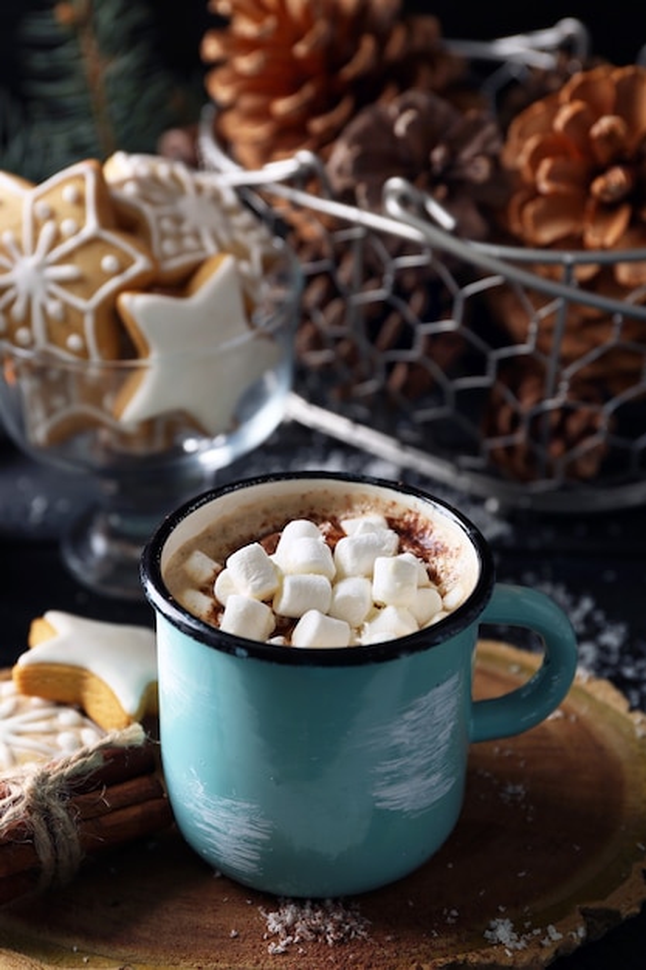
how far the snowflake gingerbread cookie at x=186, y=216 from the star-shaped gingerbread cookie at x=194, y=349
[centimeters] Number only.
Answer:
4.9
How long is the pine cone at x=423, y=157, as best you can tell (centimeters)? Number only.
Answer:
5.6
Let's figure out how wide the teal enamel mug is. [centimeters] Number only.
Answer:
9.0
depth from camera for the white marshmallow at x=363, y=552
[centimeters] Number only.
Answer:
50.1
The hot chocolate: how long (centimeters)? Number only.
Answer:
7.5
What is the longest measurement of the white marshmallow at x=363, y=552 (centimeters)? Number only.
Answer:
1.7
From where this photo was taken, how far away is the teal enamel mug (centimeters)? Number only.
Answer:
47.4
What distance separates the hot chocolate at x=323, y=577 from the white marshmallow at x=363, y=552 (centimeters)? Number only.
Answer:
1.4
